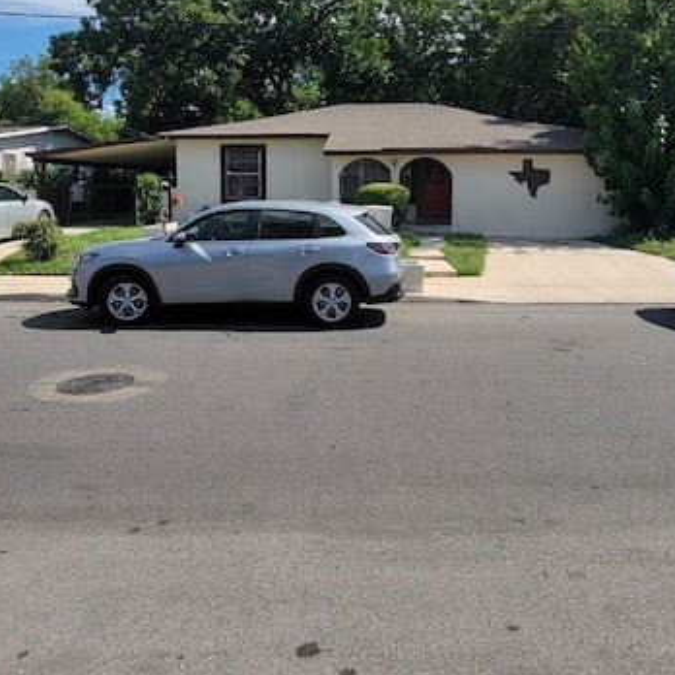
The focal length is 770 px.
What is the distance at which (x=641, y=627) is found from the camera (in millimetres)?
3190

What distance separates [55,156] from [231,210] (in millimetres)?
15399

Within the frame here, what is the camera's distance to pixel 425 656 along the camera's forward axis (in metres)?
3.04

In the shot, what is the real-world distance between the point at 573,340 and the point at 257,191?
15.1 metres

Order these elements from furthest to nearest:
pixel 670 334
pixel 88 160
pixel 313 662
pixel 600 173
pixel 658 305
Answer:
pixel 88 160 > pixel 600 173 > pixel 658 305 > pixel 670 334 > pixel 313 662

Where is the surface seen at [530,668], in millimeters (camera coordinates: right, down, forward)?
(696, 1165, 2960)

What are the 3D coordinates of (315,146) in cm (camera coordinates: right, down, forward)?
(-65, -557, 2174)

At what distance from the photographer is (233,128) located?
21935mm

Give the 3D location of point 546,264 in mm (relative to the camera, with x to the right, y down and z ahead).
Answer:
(4101, -1470, 15003)

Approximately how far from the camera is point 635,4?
19307 millimetres

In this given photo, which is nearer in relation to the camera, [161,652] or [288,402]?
[161,652]

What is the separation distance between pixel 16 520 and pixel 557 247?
15.5 meters

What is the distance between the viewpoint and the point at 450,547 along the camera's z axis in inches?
152

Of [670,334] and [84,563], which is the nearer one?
[84,563]

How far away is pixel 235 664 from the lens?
119 inches

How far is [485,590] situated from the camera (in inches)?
137

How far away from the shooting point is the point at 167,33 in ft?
104

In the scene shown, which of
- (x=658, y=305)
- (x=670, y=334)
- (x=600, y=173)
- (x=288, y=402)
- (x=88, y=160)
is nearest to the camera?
(x=288, y=402)

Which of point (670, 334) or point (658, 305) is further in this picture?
point (658, 305)

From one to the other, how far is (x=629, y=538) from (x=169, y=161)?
24974 mm

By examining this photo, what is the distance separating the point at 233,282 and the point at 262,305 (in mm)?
721

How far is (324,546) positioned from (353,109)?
22.7 m

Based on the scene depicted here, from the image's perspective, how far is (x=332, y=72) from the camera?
115 feet
